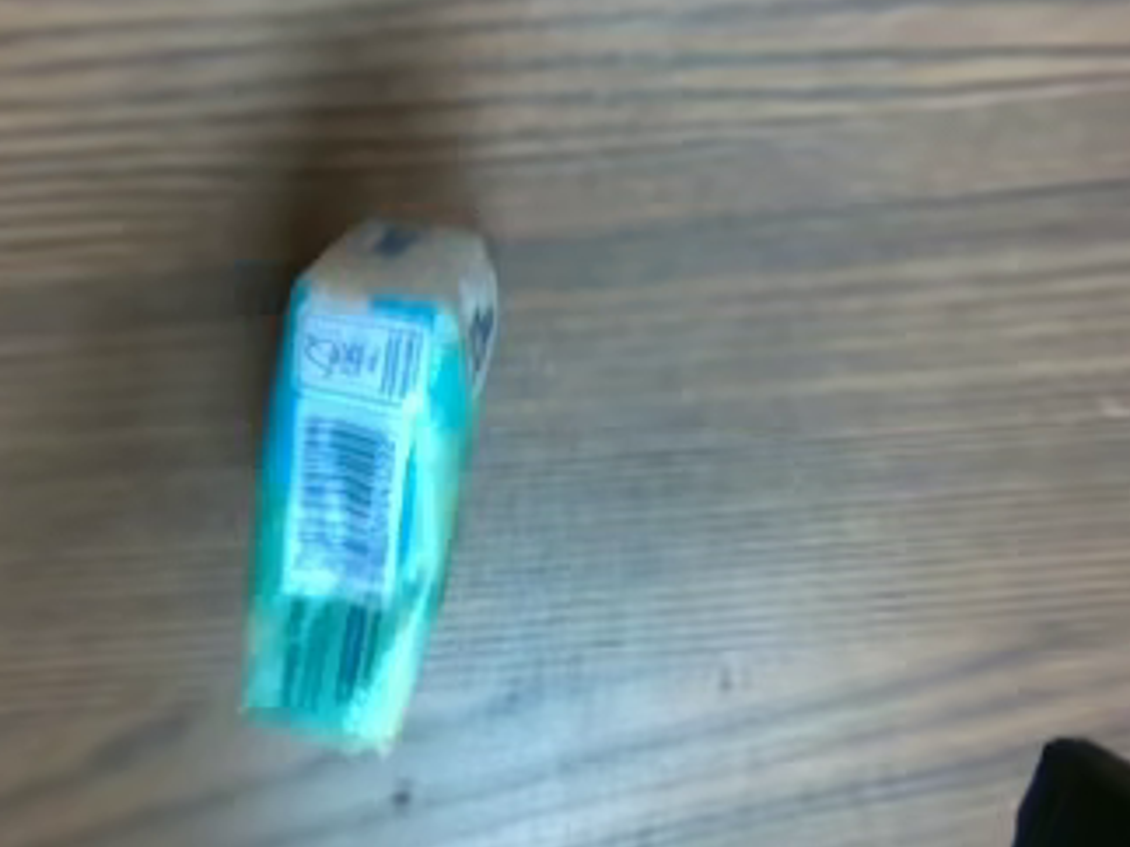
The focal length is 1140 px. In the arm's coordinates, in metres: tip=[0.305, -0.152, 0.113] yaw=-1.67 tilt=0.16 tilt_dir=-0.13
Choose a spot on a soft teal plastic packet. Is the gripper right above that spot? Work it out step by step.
Soft teal plastic packet: pixel (393, 309)
Spot straight below the gripper: (453, 481)
Error right in the image ≈ -0.009 m
Error up in the image ≈ 0.025 m
Image right, in the arm's axes = (cos(yaw), sin(yaw)) = (cos(-1.67), sin(-1.67)) = (-0.099, -0.995)
Image up, in the arm's axes = (-sin(yaw), cos(yaw)) = (0.995, -0.099)
Move = error right × image right + error up × image up = -0.009 × (-0.099, -0.995) + 0.025 × (0.995, -0.099) = (0.026, 0.006) m
Goal = tip + move = (0.305, -0.152) + (0.026, 0.006) = (0.331, -0.146) m
Length of the move = √(0.026² + 0.006²) = 0.027 m
Lined up (within 0.02 m)? 0.027 ≥ 0.02, so no
